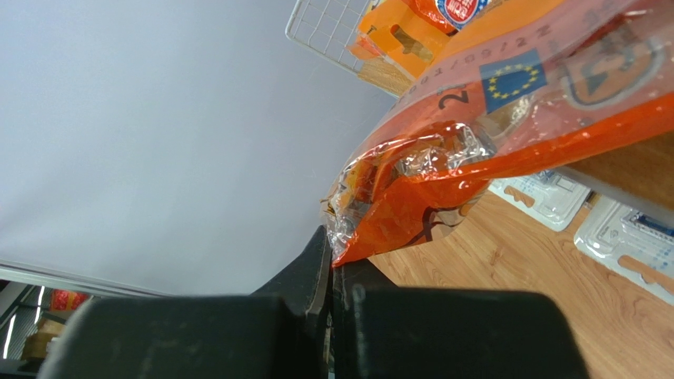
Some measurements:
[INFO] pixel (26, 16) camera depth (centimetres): 61.2
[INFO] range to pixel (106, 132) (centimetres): 73.0
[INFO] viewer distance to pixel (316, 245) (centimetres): 11.3
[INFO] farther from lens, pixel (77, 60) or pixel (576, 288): pixel (77, 60)
